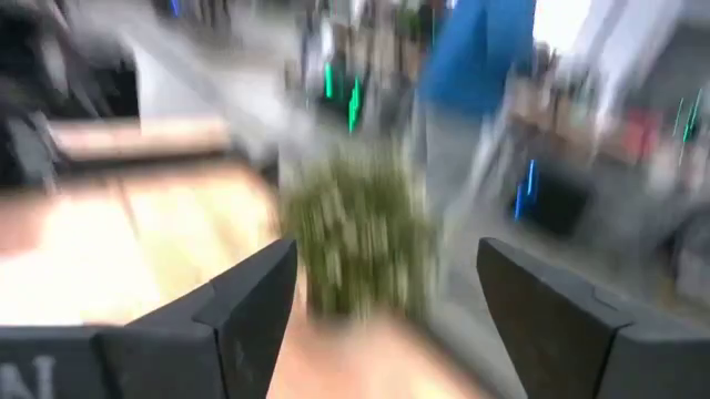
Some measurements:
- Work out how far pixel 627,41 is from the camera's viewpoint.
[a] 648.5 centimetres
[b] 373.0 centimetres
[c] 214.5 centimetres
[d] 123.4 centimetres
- [c]
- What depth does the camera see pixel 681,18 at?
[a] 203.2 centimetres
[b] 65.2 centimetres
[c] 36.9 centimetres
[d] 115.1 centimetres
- [a]
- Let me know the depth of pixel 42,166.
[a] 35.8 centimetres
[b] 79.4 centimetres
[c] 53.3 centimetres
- [c]
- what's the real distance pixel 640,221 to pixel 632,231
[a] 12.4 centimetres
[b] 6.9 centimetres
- [b]
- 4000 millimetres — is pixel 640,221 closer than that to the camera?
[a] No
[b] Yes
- [b]
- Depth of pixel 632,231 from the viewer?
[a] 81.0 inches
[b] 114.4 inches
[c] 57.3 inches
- [a]
